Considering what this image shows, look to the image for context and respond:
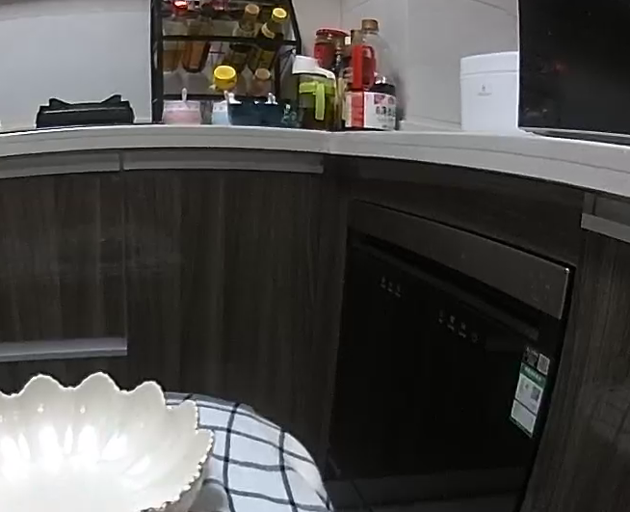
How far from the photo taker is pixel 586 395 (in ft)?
1.627

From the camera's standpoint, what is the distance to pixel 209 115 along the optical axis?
129.5 centimetres

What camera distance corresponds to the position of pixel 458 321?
2.375ft

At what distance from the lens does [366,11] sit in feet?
4.403

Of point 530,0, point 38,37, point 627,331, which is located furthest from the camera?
point 38,37

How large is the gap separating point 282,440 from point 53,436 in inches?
9.40

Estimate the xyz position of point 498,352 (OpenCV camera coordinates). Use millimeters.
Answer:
(207, 95, 639)

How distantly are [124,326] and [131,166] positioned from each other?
0.967 feet

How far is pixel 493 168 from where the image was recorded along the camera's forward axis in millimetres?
607

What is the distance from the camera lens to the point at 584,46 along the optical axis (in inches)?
28.53

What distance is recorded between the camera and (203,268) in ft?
3.498

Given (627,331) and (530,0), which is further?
(530,0)

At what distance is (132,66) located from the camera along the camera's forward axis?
58.26 inches

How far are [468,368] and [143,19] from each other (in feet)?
4.087

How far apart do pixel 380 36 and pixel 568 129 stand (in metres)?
0.520

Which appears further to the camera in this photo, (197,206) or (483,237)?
(197,206)

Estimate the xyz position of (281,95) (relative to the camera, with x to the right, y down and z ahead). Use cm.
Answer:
(-6.3, -38.6, 138.9)

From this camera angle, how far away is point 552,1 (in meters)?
0.776

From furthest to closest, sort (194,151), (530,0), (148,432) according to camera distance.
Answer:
(194,151) → (530,0) → (148,432)

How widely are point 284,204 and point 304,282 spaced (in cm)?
15.1

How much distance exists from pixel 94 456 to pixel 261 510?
17.7 cm

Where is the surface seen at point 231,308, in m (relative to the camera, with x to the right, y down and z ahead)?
(-0.155, 0.097, 1.093)

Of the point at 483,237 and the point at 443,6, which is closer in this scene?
the point at 483,237
